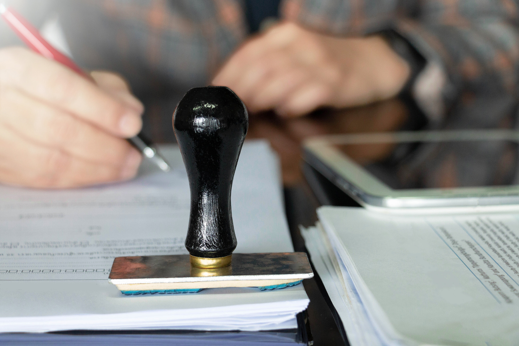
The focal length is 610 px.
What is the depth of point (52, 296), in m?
0.233
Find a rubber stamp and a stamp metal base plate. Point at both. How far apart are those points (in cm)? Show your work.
Rubber stamp: pixel (209, 211), depth ≈ 23.8 cm
Stamp metal base plate: pixel (208, 277), depth ≈ 22.8 cm
Difference in the image plane ≈ 2.4 cm
Depth difference = 23.8 - 22.8 = 1.0 cm
Total distance = √(difference in the image plane² + depth difference²) = √(2.4² + 1.0²) = 2.6 cm
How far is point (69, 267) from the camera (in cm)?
25.8
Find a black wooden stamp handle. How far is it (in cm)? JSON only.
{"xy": [210, 164], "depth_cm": 23.4}
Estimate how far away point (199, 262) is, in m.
0.238
